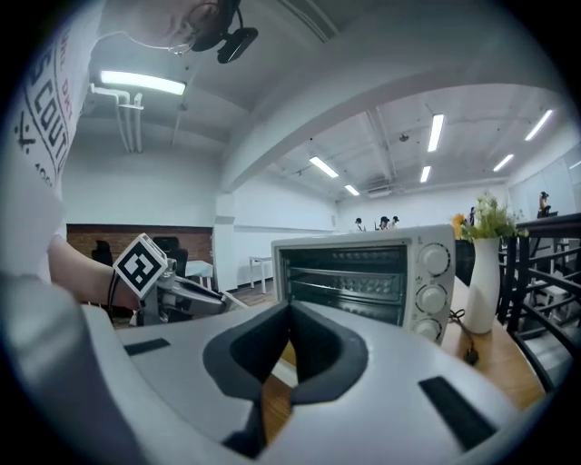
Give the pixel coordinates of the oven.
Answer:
(363, 268)

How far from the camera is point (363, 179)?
4.852 metres

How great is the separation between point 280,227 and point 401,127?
4089 mm

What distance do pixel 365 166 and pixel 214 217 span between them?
4645mm

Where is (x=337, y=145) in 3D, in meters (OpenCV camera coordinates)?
(1.116, -2.238, 3.031)

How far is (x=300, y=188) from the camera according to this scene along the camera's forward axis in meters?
4.541

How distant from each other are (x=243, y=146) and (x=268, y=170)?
1.740 meters

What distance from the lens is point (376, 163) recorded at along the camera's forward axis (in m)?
3.779

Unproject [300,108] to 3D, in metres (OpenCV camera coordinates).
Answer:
(0.073, -1.348, 1.164)

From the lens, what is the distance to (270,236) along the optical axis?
3.635m

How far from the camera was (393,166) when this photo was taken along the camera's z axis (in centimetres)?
377.6

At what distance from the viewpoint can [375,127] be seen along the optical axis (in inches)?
91.73

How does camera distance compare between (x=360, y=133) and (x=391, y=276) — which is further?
(x=360, y=133)

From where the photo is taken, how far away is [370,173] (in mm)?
4375

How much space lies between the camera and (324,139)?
280.3cm

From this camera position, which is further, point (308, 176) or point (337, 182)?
point (337, 182)

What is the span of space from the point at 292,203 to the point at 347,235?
13.392 feet

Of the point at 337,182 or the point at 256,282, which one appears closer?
the point at 256,282
